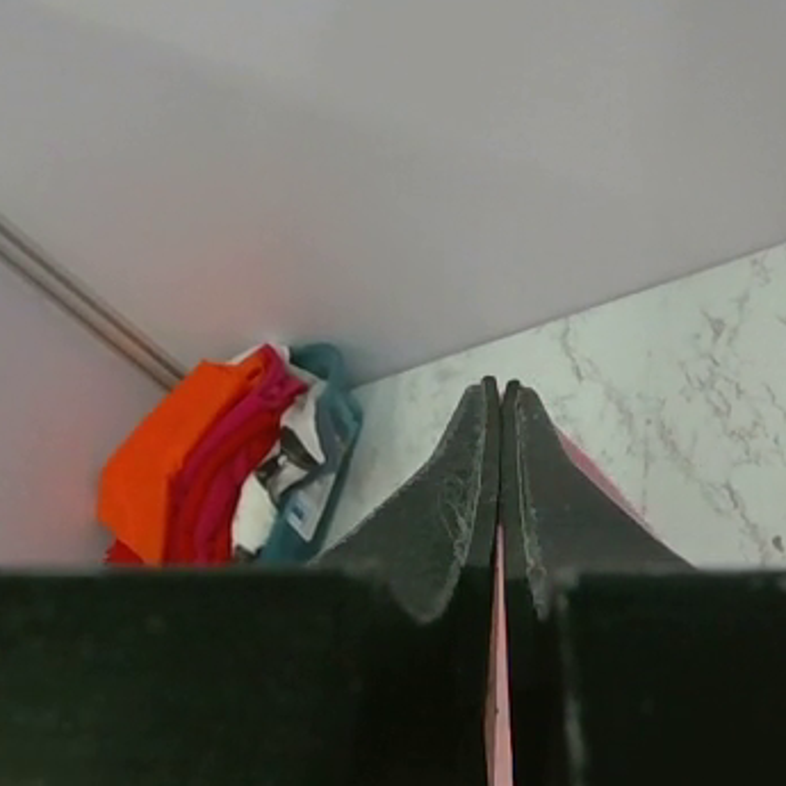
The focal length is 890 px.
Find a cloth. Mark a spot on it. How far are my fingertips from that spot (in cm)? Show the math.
Where the fingertips would meet: pixel (501, 411), depth: about 14.9 cm
Cloth: pixel (140, 472), depth: about 91.8 cm
Ahead = object depth - fingertip depth = 91.8 - 14.9 = 76.9 cm
Right of the fingertips: about -38.5 cm
Down from the fingertips: about 17.2 cm
Total distance = sqrt(ahead^2 + right^2 + down^2) = sqrt(76.9^2 + (-38.5)^2 + 17.2^2) = 87.7 cm
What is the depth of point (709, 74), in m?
0.744
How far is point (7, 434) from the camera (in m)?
0.951
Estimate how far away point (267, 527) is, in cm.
85.7
